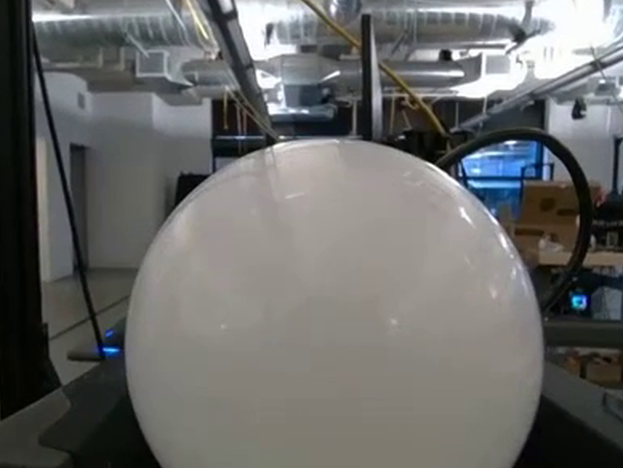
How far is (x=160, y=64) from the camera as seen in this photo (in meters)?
5.235

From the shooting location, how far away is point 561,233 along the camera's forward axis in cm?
235.8

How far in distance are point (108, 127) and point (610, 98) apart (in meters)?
5.493

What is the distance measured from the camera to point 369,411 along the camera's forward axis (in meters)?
0.063

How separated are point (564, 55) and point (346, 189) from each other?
5.827 meters

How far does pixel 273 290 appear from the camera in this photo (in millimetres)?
65

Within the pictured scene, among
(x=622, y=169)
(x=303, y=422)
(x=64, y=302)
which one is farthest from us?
(x=622, y=169)

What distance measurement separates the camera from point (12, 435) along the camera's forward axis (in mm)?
58

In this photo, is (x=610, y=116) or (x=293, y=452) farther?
(x=610, y=116)

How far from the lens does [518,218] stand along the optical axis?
2449 mm

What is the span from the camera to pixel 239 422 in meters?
0.063

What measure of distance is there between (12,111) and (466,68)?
5511 millimetres

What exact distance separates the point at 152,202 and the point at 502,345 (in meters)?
6.263

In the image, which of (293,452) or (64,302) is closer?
(293,452)

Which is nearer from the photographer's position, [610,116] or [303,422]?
[303,422]

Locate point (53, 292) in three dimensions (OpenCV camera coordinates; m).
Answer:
(-2.897, 0.654, 5.561)

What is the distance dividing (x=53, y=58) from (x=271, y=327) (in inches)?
223.12

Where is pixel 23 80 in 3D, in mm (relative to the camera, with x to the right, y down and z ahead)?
(-297, -157, 512)

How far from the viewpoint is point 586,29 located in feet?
15.047

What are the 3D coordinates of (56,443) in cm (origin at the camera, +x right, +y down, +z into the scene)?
(-3.0, 2.4, 5.7)

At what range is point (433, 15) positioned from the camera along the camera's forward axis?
4420 millimetres

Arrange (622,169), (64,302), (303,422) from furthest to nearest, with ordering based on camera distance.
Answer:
(622,169)
(64,302)
(303,422)
